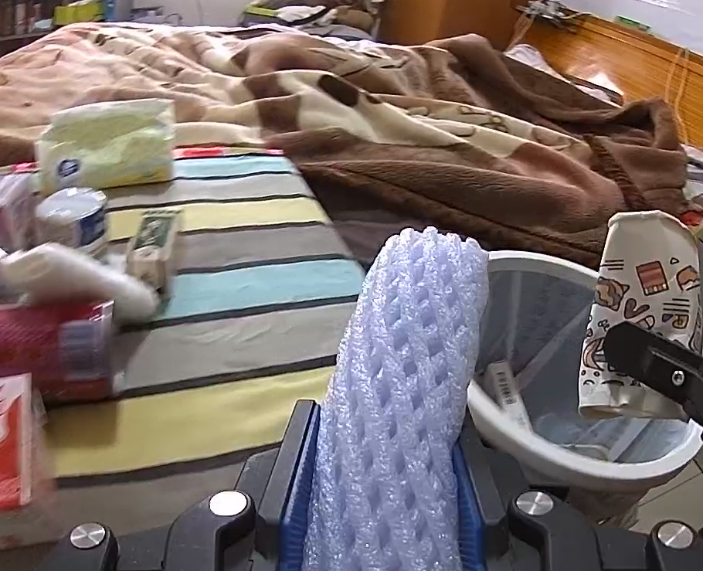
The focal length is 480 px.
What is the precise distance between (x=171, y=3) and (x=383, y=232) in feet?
8.059

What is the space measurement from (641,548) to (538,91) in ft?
4.011

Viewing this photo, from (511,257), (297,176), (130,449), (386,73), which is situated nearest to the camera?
(130,449)

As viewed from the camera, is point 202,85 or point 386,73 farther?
point 386,73

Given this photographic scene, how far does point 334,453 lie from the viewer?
0.095 meters

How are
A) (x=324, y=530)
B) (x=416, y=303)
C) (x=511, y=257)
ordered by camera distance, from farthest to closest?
(x=511, y=257) → (x=416, y=303) → (x=324, y=530)

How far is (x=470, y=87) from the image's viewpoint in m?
1.143

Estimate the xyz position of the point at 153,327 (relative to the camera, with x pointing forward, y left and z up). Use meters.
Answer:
(0.278, 0.124, -0.026)

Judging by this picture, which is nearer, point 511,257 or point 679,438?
point 679,438

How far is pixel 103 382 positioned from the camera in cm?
20.9

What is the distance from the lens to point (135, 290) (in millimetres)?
261

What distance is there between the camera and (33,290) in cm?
19.7

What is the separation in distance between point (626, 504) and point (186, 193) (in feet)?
1.459

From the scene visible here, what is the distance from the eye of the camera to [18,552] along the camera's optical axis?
0.149 m

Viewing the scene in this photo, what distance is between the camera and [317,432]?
105 mm

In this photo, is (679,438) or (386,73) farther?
(386,73)

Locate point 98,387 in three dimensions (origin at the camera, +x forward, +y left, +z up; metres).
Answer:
(0.209, 0.126, -0.050)

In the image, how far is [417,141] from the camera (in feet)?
2.598

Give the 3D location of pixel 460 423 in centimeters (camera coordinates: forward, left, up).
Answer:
(10.1, -2.4, -3.1)

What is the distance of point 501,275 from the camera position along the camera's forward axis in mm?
413

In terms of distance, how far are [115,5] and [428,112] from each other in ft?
6.148

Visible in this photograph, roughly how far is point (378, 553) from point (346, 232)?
55.3 centimetres

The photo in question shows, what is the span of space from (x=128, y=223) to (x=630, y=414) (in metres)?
0.374
